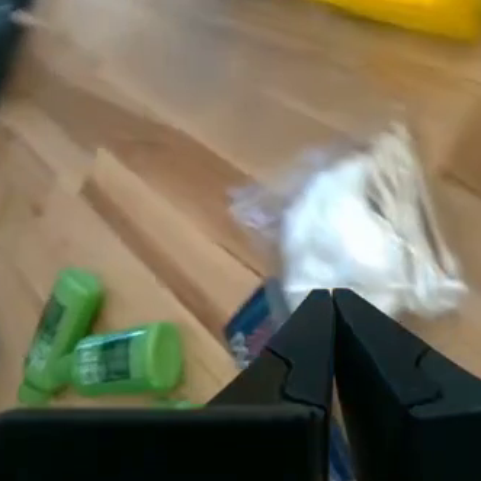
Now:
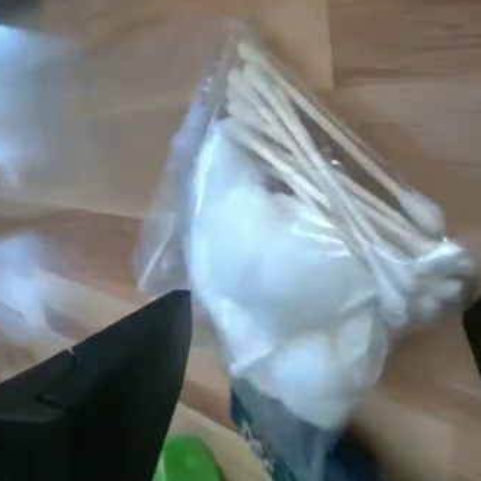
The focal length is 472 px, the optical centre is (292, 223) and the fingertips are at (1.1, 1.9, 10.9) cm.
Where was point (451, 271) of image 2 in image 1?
[451, 294]
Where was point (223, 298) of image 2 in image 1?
[308, 252]
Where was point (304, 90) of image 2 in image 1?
[421, 169]
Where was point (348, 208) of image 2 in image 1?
[414, 239]
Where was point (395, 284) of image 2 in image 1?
[426, 287]
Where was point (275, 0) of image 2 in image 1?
[430, 110]
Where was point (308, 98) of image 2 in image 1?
[423, 175]
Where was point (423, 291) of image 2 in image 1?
[435, 297]
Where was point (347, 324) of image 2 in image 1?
[379, 295]
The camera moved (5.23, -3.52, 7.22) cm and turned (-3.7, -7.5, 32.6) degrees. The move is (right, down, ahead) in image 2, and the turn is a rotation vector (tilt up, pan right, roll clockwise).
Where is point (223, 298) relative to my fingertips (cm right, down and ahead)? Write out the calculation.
In image 1: (308, 252)
Lens distortion: small
Corrected for the turn = (308, 252) rotated by (3.7, 7.5, -32.6) degrees = (372, 193)
Shift in x = 372 - 223 = 149 px
Pixels from centre = 372 - 292 = 80 px
Depth = (focal length × move right - pixels from centre × move ahead) / shift = (472 × 5.23 - 80 × 7.22) / 149 = (2468.56 - 577.6) / 149 = 1890.96 / 149 = 12.7 cm
Right of the camera = (x - centre x) × depth / focal length = (223 - 292) × 12.7 / 472 = -1.9 cm
Down from the camera = (y - centre y) × depth / focal length = (298 - 223) × 12.7 / 472 = 2.0 cm
Offset = (right, down, depth) - fingertips = (-1.9, 2.0, 12.7) - (1.1, 1.9, 10.9) = (-3.0, 0.1, 1.8) cm
Between the fingers? no
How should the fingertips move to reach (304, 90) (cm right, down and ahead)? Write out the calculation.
In image 1: (421, 169)
Lens distortion: small
Corrected for the turn = (421, 169) rotated by (3.7, 7.5, -32.6) degrees = (427, 54)
Shift in x = 427 - 304 = 123 px
Pixels from centre = 427 - 292 = 135 px
Depth = (focal length × move right - pixels from centre × move ahead) / shift = (472 × 5.23 - 135 × 7.22) / 123 = (2468.56 - 974.7) / 123 = 1493.86 / 123 = 12.1 cm
Right of the camera = (x - centre x) × depth / focal length = (304 - 292) × 12.1 / 472 = 0.3 cm
Down from the camera = (y - centre y) × depth / focal length = (90 - 223) × 12.1 / 472 = -3.4 cm
Offset = (right, down, depth) - fingertips = (0.3, -3.4, 12.1) - (1.1, 1.9, 10.9) = (-0.8, -5.3, 1.2) cm
Between the fingers? no
